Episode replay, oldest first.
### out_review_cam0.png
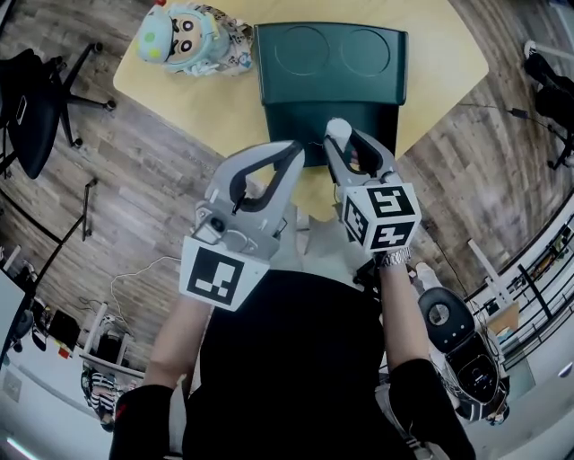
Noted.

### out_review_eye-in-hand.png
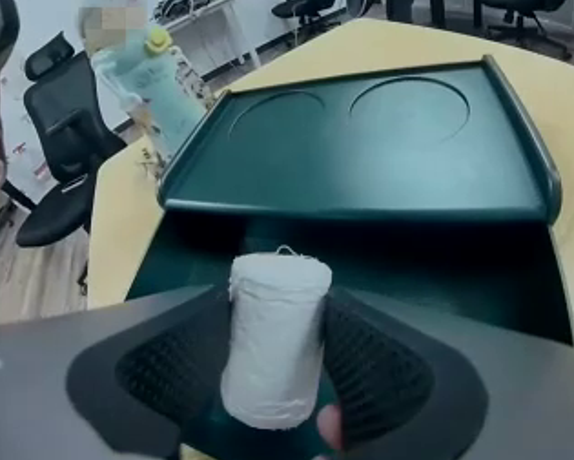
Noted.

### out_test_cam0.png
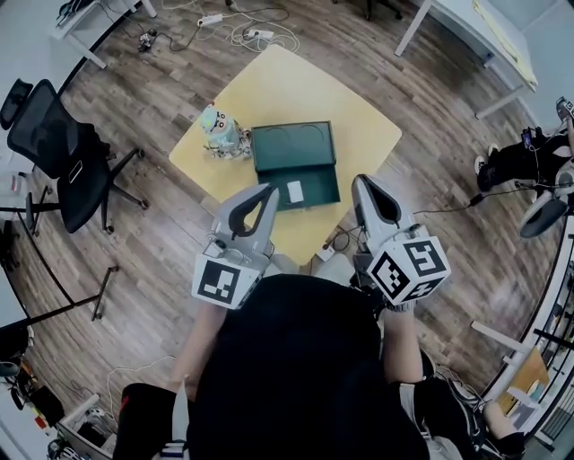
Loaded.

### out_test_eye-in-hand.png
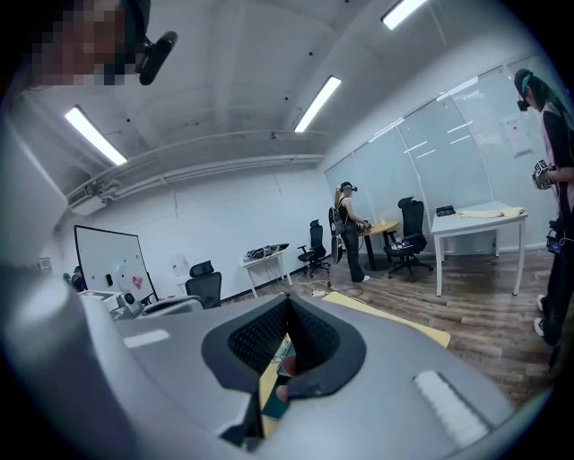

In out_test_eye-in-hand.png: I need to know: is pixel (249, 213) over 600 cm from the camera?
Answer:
No
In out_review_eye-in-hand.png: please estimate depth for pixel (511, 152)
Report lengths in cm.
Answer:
That's 11.7 cm.
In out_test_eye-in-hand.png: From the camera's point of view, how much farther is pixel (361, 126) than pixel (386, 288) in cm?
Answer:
58.4 cm, approximately.
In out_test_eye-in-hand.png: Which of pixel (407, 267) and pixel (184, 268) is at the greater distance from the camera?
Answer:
That would be pixel (184, 268).
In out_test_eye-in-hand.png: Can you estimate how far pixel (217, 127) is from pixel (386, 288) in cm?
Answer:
Looks like 414.3 cm.
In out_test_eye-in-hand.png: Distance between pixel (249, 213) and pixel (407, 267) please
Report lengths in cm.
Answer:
I'd say 299.8 cm.
